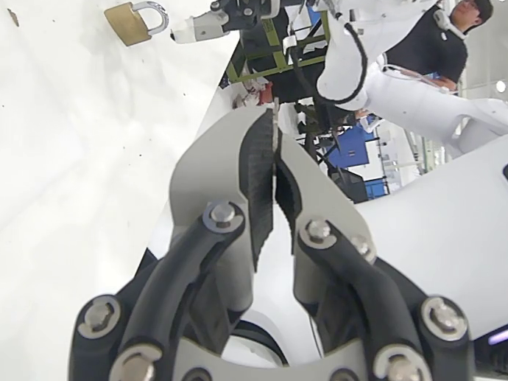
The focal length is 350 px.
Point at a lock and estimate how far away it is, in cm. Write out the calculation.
Pixel: (127, 22)
Edges: (132, 4), (144, 40)
Size in the image = sqrt((144 - 132)**2 + (40 - 4)**2) = 38 px
Physical size ~ 4.0 cm
Distance = focal length * physical size / size in the image = 350 * 4.0 / 38 = 36.8 cm
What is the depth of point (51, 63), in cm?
29.7
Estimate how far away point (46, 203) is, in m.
0.264
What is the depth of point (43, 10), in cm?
29.7
